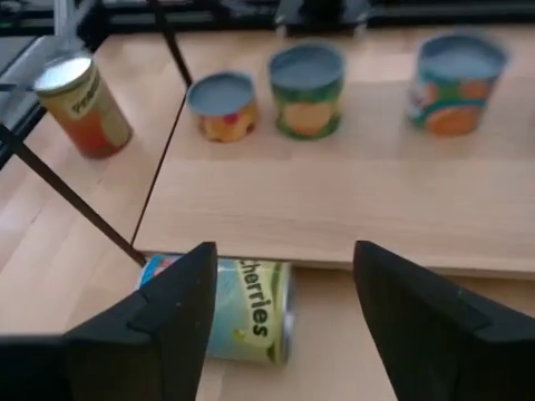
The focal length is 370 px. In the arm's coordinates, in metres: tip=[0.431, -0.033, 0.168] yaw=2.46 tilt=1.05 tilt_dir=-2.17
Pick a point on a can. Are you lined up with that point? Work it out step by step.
Can: at (70, 87)
Spot straight below the gripper: (311, 394)
Error right in the image ≈ -0.198 m
Error up in the image ≈ 0.242 m
Image right, in the arm's axes = (cos(yaw), sin(yaw)) = (cos(2.46), sin(2.46)) = (-0.777, 0.630)
Image up, in the arm's axes = (-sin(yaw), cos(yaw)) = (-0.630, -0.777)
Move = error right × image right + error up × image up = -0.198 × (-0.777, 0.630) + 0.242 × (-0.630, -0.777) = (0.001, -0.313) m
Target = tip + move = (0.431, -0.033) + (0.001, -0.313) = (0.432, -0.346) m
Length of the move = √(0.001² + (-0.313)²) = 0.313 m
Lined up (within 0.02 m)? 0.313 ≥ 0.02, so no
